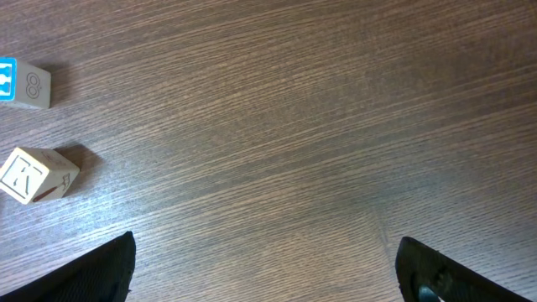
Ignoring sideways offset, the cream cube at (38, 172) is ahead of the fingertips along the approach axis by 89 mm.
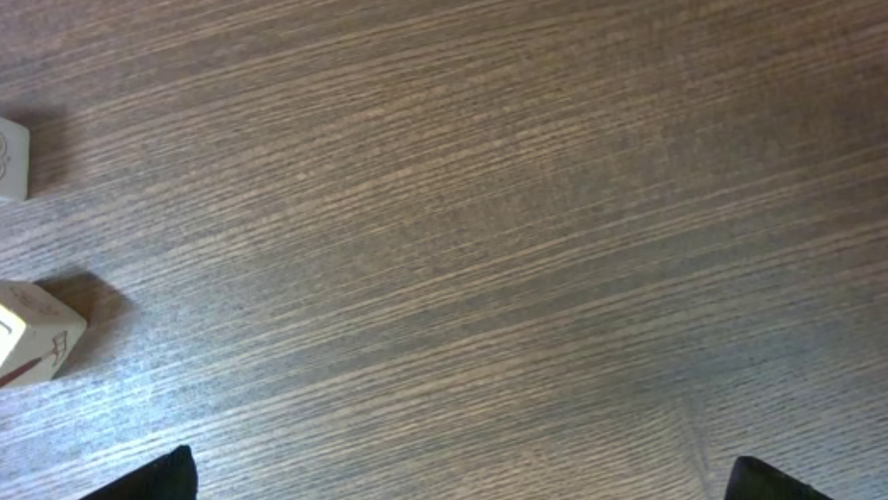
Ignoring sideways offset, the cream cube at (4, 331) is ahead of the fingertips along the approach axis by 89 mm.
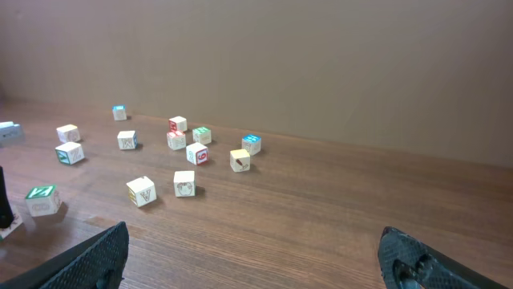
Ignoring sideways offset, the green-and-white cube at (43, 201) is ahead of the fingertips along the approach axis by 213 mm.
